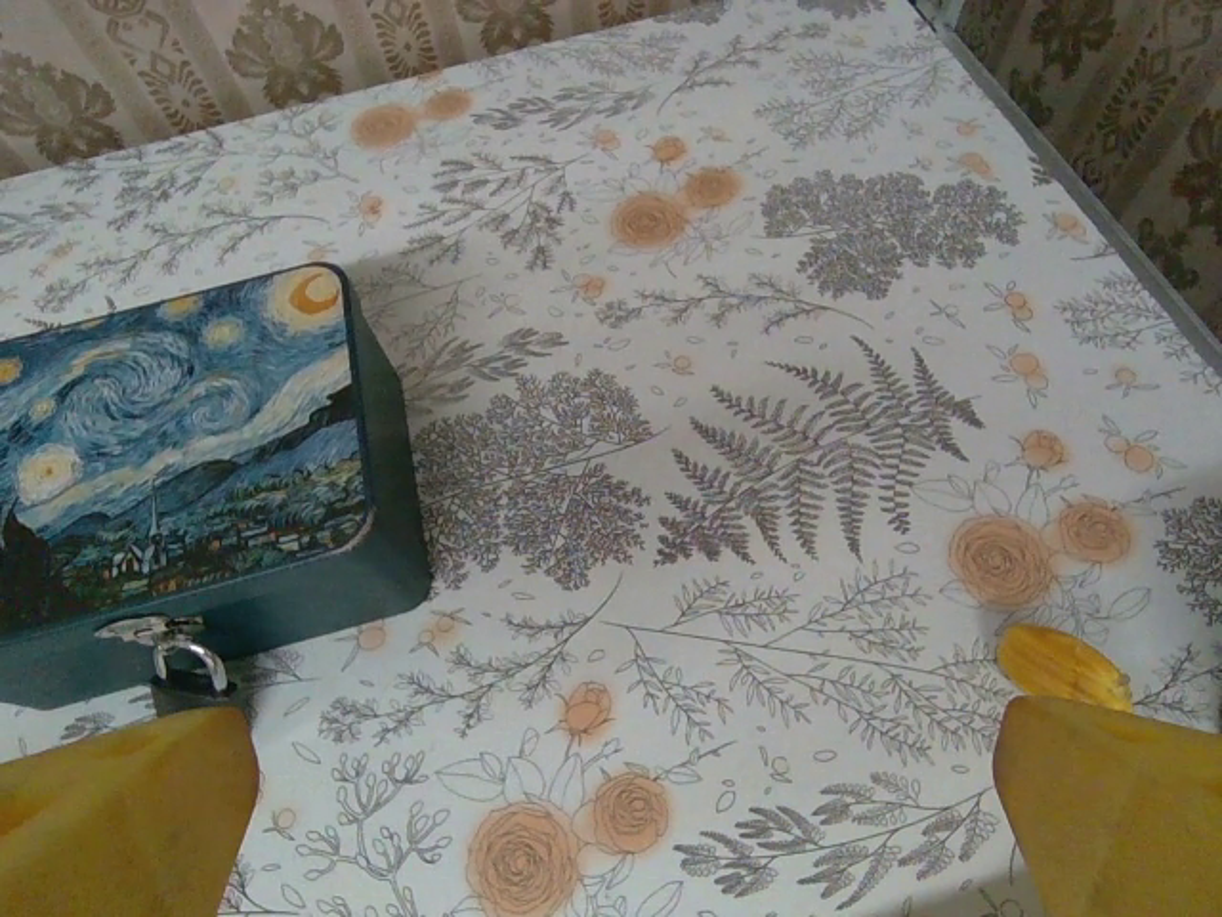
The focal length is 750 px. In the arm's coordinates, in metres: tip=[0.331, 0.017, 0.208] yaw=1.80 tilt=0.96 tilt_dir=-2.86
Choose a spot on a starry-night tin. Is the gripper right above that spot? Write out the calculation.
Starry-night tin: pixel (205, 453)
Where the gripper would land: (670, 833)
Error right in the image ~ -0.154 m
Error up in the image ~ 0.117 m
Image right, in the arm's axes = (cos(yaw), sin(yaw)) = (cos(1.80), sin(1.80)) = (-0.227, 0.974)
Image up, in the arm's axes = (-sin(yaw), cos(yaw)) = (-0.974, -0.227)
Move = error right * image right + error up * image up = -0.154 * (-0.227, 0.974) + 0.117 * (-0.974, -0.227) = (-0.079, -0.177) m
Target = tip + move = (0.331, 0.017) + (-0.079, -0.177) = (0.252, -0.160) m
Distance to move = sqrt((-0.079)**2 + (-0.177)**2) = 0.194 m
Lined up (within 0.02 m)? 0.194 >= 0.02, so no
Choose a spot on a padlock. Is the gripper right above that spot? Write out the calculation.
Padlock: pixel (180, 688)
Where the gripper would land: (670, 833)
Error right in the image ~ -0.174 m
Error up in the image ~ 0.048 m
Image right, in the arm's axes = (cos(yaw), sin(yaw)) = (cos(1.80), sin(1.80)) = (-0.227, 0.974)
Image up, in the arm's axes = (-sin(yaw), cos(yaw)) = (-0.974, -0.227)
Move = error right * image right + error up * image up = -0.174 * (-0.227, 0.974) + 0.048 * (-0.974, -0.227) = (-0.007, -0.180) m
Target = tip + move = (0.331, 0.017) + (-0.007, -0.180) = (0.324, -0.163) m
Distance to move = sqrt((-0.007)**2 + (-0.180)**2) = 0.180 m
Lined up (within 0.02 m)? 0.180 >= 0.02, so no
